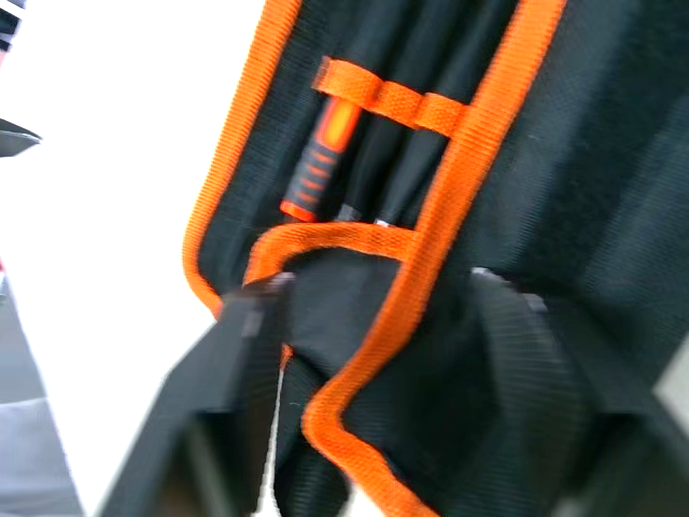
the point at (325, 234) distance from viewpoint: 0.11 m.
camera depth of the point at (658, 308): 0.08 m.
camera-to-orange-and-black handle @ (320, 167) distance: 0.12 m.
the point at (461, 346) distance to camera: 0.09 m.
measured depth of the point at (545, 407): 0.06 m.
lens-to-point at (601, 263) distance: 0.08 m.
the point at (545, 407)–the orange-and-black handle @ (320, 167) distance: 0.09 m.
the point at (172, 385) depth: 0.06 m.
